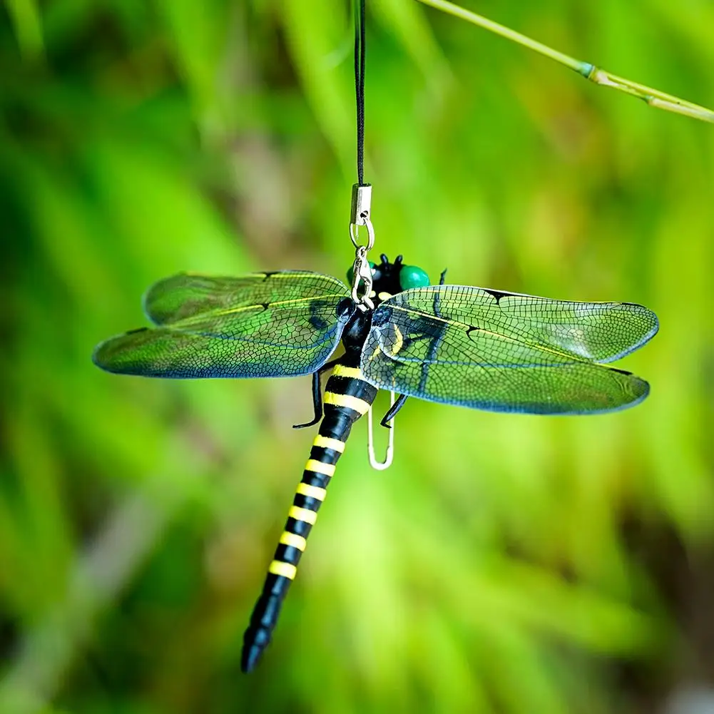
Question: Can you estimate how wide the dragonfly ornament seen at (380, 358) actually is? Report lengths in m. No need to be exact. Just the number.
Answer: 0.13

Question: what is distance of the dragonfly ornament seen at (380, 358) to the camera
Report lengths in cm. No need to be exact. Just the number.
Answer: 25

